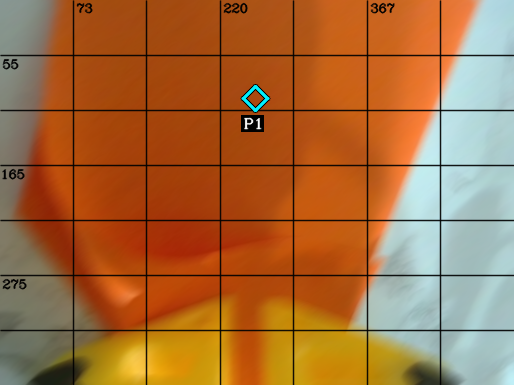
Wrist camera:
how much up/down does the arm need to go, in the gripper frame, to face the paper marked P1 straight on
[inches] Up 1.9 inches.
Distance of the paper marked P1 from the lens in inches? 3.1 inches.
